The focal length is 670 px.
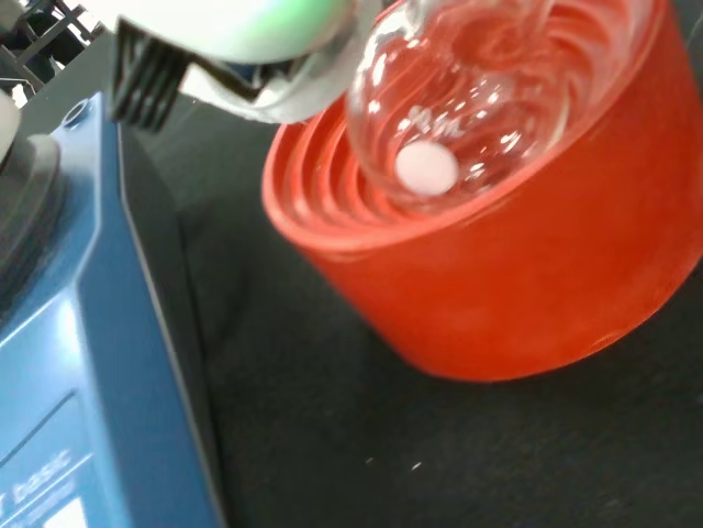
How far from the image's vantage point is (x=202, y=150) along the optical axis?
326 millimetres

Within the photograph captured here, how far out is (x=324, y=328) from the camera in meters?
0.193

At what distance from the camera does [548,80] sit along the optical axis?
0.140 meters

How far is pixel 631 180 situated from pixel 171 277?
0.486 ft

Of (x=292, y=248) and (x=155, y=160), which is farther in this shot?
(x=155, y=160)

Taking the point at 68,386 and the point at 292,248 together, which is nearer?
the point at 68,386

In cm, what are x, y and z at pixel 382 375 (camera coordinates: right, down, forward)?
(0.7, 2.8, 16.9)

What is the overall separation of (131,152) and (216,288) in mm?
64

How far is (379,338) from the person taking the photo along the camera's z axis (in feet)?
0.584

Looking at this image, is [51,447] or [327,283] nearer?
[51,447]

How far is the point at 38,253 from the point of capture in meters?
0.187

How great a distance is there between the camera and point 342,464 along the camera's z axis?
15.8 cm

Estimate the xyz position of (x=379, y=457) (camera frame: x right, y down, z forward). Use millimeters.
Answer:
(6, 44, 154)

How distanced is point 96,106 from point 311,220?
0.498 feet

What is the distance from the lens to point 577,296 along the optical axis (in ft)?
0.424

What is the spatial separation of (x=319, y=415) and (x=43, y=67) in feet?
8.880

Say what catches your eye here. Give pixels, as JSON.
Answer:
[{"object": "red ribbed ring stand", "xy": [526, 276]}, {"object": "clear glass round-bottom flask", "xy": [462, 121]}]

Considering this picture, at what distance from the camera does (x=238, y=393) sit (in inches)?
7.71
